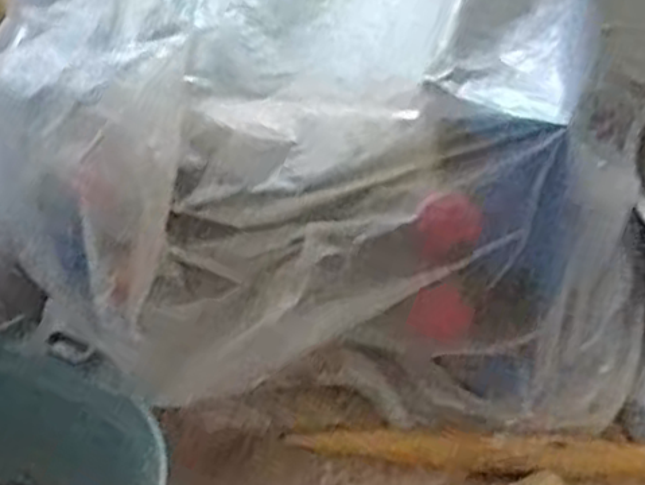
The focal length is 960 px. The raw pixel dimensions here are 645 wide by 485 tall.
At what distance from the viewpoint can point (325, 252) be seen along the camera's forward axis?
1.774 ft

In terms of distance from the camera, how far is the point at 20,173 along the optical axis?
1.917 ft

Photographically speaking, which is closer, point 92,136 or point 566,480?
point 92,136

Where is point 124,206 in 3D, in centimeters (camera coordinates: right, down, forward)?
(-11.8, -2.2, 57.2)

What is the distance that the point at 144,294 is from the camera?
58.4 centimetres

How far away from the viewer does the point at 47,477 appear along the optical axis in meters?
0.61

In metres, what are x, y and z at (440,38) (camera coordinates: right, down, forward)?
(0.066, -0.115, 0.536)

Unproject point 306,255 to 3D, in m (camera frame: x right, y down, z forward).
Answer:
(-0.009, 0.007, 0.546)

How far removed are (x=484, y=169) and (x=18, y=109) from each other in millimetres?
276

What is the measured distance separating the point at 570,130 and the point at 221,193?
0.20 m

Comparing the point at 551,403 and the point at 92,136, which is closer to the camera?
the point at 92,136

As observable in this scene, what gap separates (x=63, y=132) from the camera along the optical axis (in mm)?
562

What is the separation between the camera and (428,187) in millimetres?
524

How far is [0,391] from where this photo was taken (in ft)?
1.98

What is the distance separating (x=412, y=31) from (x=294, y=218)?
13.3 cm

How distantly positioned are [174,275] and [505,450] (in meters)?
0.24

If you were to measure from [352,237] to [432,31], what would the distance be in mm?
131

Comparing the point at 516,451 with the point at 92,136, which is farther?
the point at 516,451

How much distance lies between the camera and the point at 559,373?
24.35 inches

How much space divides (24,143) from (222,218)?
0.13 meters

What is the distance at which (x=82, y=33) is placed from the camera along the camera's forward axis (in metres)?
0.60
